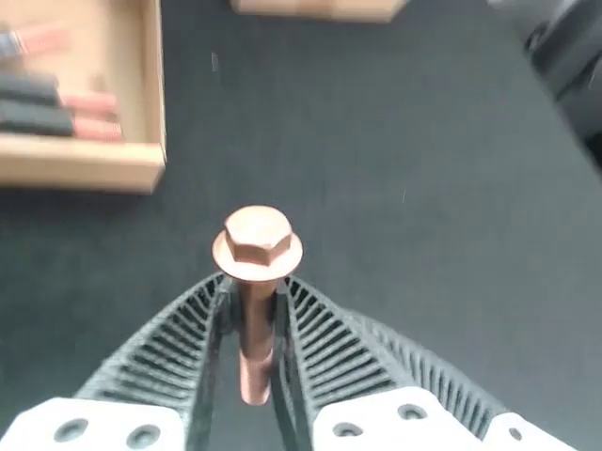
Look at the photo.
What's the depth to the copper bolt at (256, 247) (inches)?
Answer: 4.1
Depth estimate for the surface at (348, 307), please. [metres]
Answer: 0.284
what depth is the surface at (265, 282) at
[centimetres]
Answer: 10.8
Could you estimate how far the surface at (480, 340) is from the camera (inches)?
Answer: 12.4
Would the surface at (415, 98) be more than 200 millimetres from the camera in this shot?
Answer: Yes
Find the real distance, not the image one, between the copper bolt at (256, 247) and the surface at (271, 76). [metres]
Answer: 0.282
